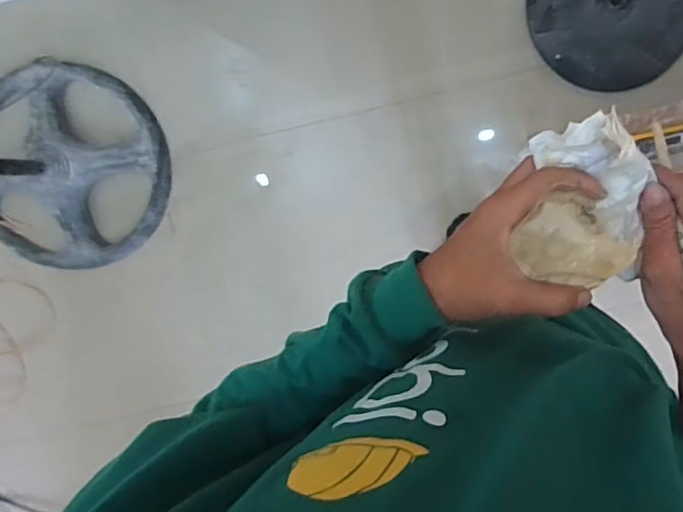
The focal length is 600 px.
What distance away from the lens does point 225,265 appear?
1.645m

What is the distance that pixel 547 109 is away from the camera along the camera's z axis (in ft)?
4.430

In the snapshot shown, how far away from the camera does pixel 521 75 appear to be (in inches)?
53.53

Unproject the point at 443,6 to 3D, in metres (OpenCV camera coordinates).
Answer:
(0.241, -0.581, 1.365)

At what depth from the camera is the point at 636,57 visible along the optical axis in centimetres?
122.7

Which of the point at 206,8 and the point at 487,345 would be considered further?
the point at 206,8

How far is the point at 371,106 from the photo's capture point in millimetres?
1501

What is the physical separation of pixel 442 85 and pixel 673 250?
3.665ft

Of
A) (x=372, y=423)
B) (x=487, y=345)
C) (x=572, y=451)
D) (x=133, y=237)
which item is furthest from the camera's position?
(x=133, y=237)

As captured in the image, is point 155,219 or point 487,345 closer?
point 487,345

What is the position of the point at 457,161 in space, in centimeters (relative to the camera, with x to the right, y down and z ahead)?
(29.1, -23.4, 145.0)

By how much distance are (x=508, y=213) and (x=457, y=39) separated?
44.39 inches

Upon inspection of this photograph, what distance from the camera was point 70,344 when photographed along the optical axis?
1.707 metres

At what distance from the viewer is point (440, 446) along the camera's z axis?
11.22 inches

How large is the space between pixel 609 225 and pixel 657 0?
1058 mm

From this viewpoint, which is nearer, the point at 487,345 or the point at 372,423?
the point at 372,423

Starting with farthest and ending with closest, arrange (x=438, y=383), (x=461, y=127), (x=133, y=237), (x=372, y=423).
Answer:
(x=133, y=237) → (x=461, y=127) → (x=438, y=383) → (x=372, y=423)

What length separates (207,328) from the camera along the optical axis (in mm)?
1677

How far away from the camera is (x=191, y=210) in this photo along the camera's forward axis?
5.219ft

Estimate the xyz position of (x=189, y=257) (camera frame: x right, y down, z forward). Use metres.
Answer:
(-0.378, 0.005, 1.634)

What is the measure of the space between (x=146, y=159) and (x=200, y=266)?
298 millimetres

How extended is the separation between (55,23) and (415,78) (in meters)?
0.948

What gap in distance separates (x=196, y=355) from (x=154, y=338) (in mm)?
116
